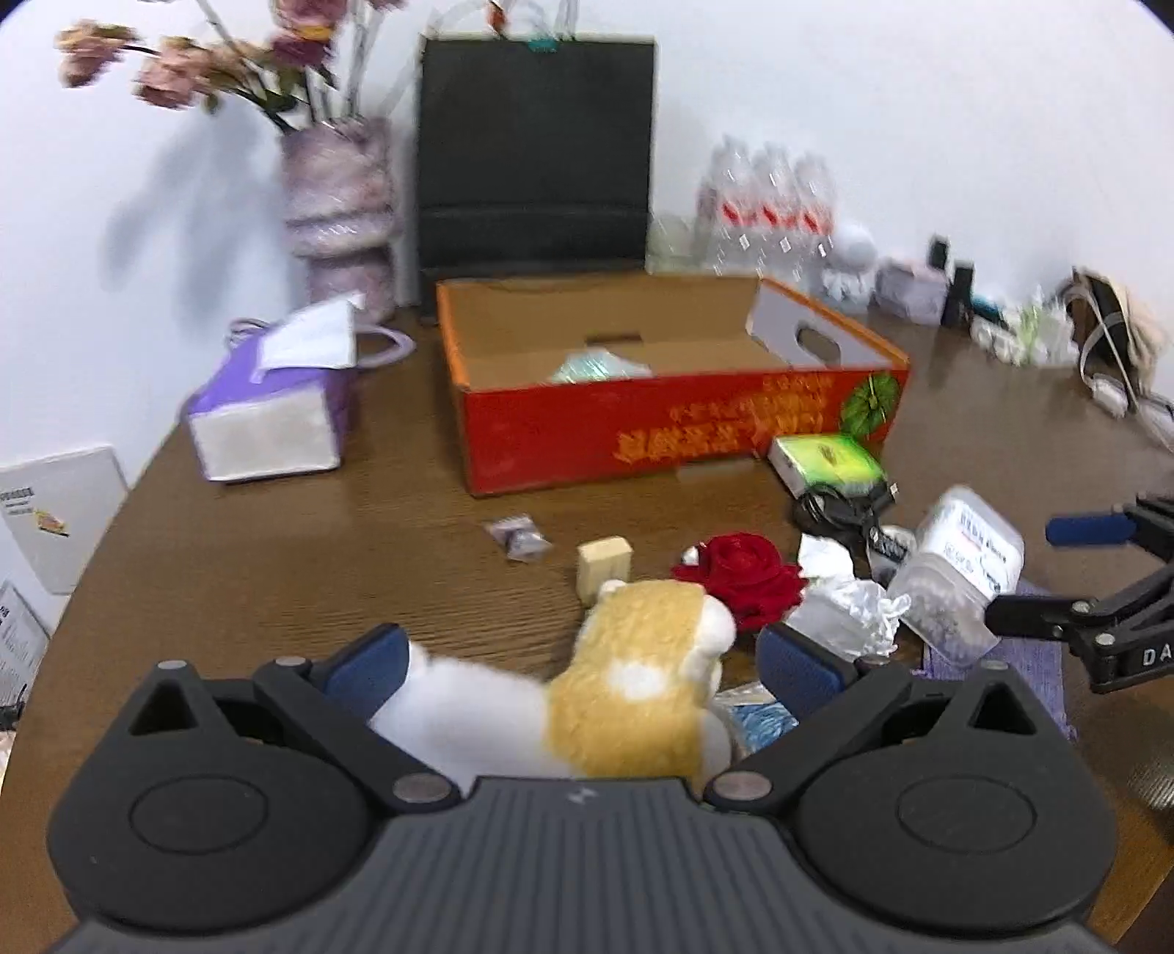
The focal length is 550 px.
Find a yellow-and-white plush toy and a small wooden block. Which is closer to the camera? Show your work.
Yellow-and-white plush toy: pixel (632, 683), depth ≈ 16.0 cm
Small wooden block: pixel (604, 566), depth ≈ 24.4 cm
Depths: 16.0 < 24.4
Closer: yellow-and-white plush toy
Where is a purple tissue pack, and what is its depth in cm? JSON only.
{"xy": [272, 412], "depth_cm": 30.3}
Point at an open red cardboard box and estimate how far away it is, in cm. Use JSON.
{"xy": [661, 434], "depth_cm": 32.7}
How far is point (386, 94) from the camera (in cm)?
49.2
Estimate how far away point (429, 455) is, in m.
0.358
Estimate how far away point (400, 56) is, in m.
0.467
